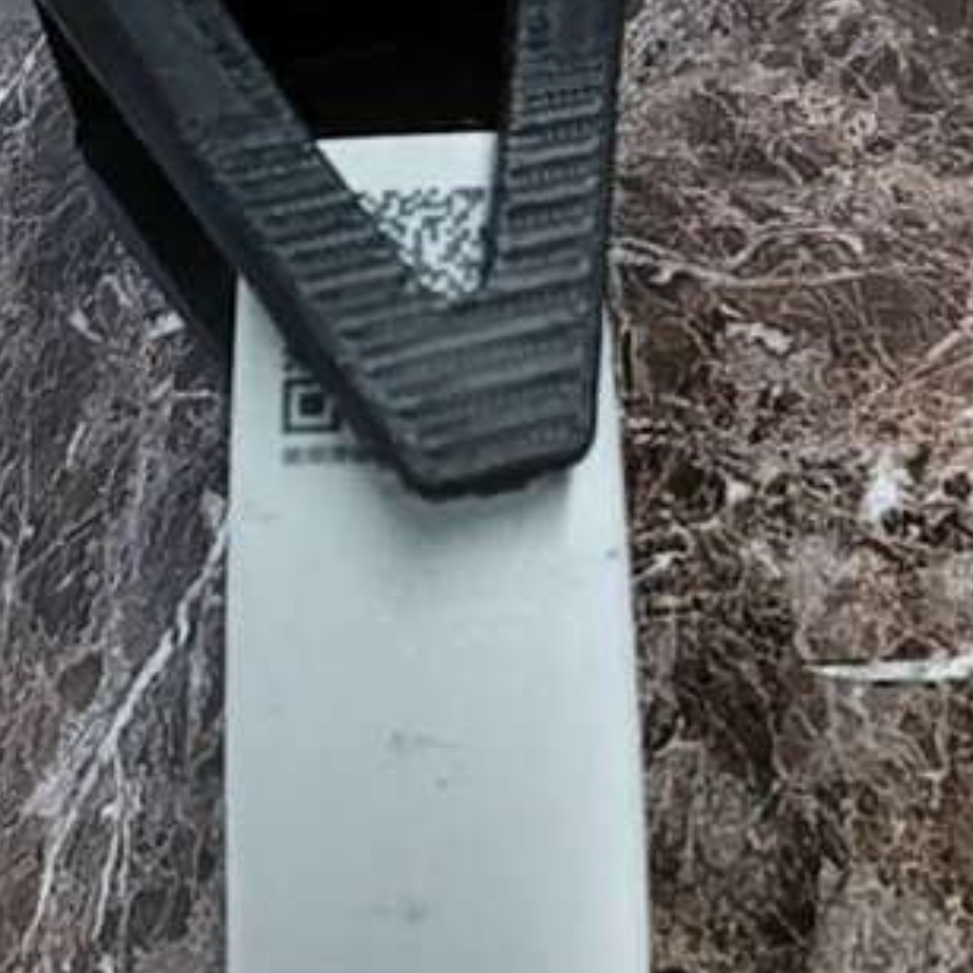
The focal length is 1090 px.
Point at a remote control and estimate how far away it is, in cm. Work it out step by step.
Pixel: (432, 762)
Endpoints: (226, 743), (638, 743)
Size in pixels = 638 - 226 = 412 px
Actual size: about 3.4 cm
Distance from the camera = focal length * actual size / size in pixels = 1090 * 3.4 / 412 = 9.0 cm
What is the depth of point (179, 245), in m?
0.127
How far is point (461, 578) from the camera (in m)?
0.091
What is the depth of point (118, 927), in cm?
23.8
